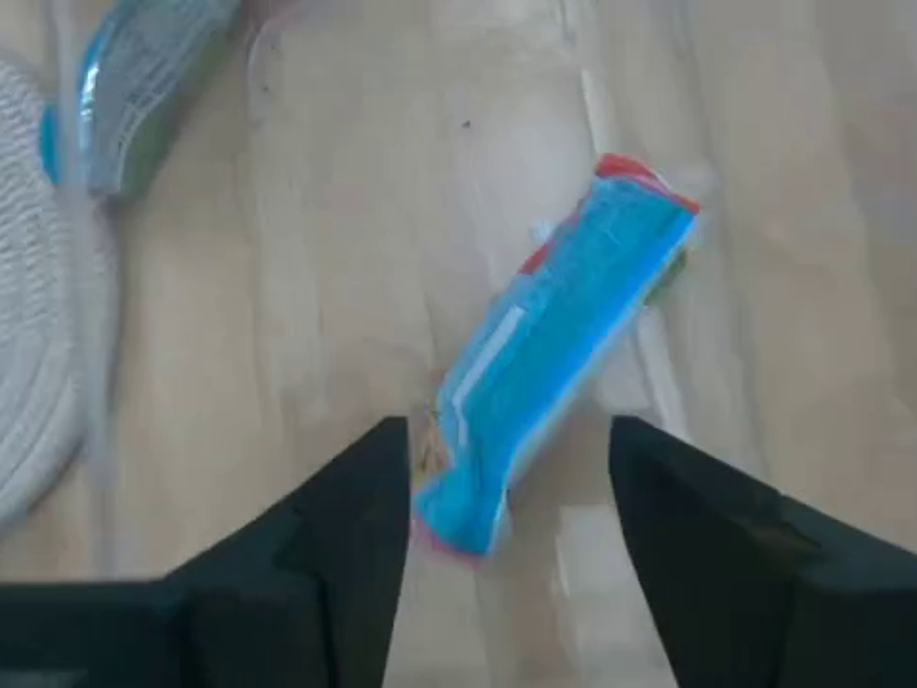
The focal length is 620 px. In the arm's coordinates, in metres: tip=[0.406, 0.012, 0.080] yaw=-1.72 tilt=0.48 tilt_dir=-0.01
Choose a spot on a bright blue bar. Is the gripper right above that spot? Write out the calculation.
Bright blue bar: at (554, 348)
Going straight down, the gripper lands at: (510, 441)
Offset right in the picture ~ 0.011 m
Offset up in the picture ~ 0.025 m
Picture right, in the arm's axes = (cos(yaw), sin(yaw)) = (cos(-1.72), sin(-1.72)) = (-0.149, -0.989)
Picture up, in the arm's axes = (-sin(yaw), cos(yaw)) = (0.989, -0.149)
Move = offset right * picture right + offset up * picture up = 0.011 * (-0.149, -0.989) + 0.025 * (0.989, -0.149) = (0.023, -0.015) m
Target = tip + move = (0.406, 0.012) + (0.023, -0.015) = (0.429, -0.003) m
Distance to move = sqrt(0.023**2 + (-0.015)**2) = 0.027 m
Lined up (within 0.02 m)? 0.027 >= 0.02, so no
